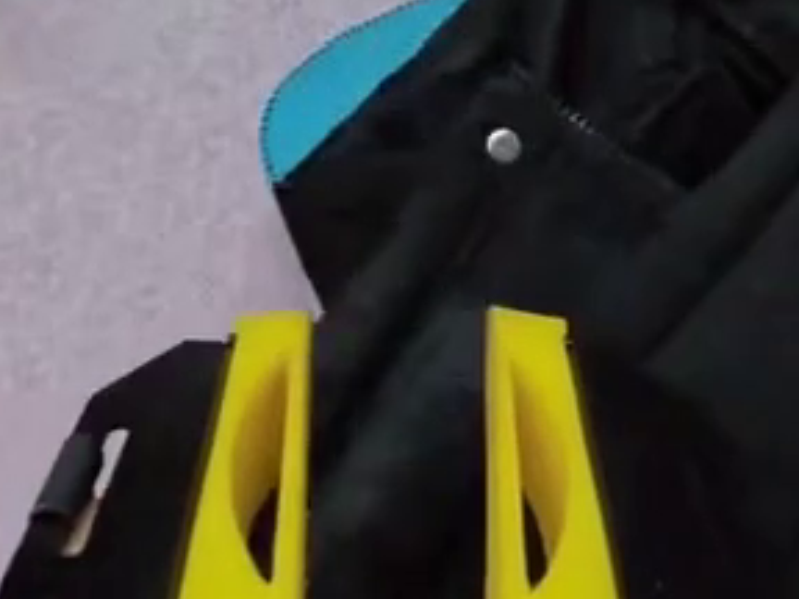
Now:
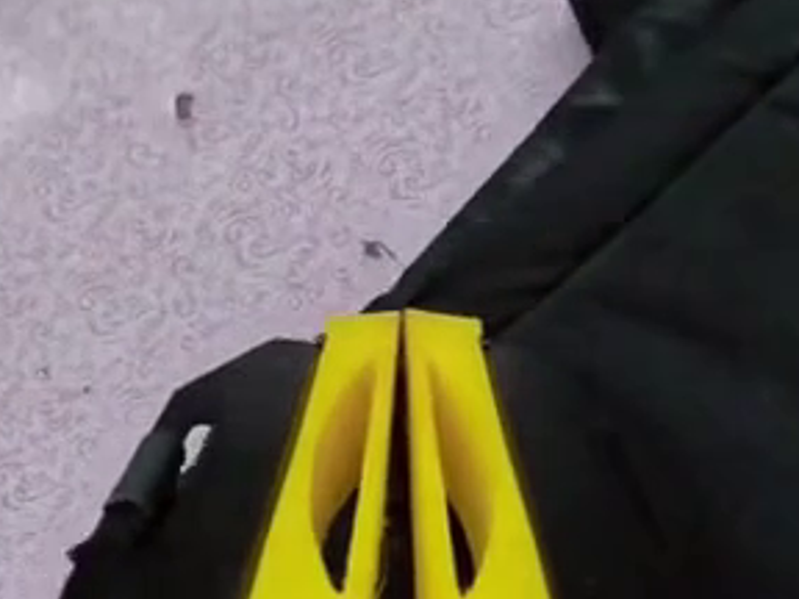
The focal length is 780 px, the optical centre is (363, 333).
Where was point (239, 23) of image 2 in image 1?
out of view
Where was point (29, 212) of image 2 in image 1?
out of view
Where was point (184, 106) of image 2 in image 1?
out of view
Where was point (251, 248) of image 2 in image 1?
out of view
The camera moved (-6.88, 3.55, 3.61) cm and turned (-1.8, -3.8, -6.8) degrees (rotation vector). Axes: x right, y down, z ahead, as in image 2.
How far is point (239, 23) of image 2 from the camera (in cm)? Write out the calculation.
Same point in image 1: out of view, so can't triangulate
Estimated depth ≈ 18.4 cm
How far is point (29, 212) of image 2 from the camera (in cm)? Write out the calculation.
Same point in image 1: out of view, so can't triangulate
Estimated depth ≈ 18.3 cm
